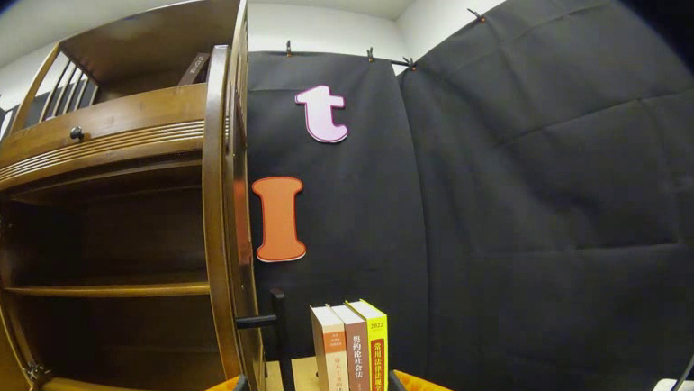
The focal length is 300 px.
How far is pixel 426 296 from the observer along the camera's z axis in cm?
104.5

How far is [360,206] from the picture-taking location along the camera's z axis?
1.06 m

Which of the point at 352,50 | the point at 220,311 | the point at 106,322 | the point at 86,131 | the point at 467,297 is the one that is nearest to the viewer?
the point at 220,311

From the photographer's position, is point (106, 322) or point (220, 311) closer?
point (220, 311)

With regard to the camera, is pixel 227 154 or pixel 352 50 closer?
pixel 227 154

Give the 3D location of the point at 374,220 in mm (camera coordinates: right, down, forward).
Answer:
(105, 103, 1062)

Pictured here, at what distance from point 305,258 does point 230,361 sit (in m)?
0.86

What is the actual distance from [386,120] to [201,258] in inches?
36.44

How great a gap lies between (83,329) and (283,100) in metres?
1.21

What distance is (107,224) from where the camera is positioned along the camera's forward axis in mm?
650

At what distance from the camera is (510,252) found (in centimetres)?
76.7

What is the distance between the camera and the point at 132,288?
14.33 inches

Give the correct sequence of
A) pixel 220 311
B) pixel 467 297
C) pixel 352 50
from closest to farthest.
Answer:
1. pixel 220 311
2. pixel 467 297
3. pixel 352 50

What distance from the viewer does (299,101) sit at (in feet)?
3.59

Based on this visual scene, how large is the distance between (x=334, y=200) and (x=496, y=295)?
0.68 m

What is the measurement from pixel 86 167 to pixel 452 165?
42.31 inches

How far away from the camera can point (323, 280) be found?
973 mm

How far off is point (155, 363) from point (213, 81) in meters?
0.86

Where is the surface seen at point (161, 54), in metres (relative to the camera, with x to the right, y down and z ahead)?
(-0.563, -0.561, 0.686)

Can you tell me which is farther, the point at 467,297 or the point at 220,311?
the point at 467,297

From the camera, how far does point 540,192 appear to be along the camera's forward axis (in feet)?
2.25

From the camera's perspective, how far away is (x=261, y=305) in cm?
90.1

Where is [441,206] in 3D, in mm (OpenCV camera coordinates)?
(364, 39, 1065)
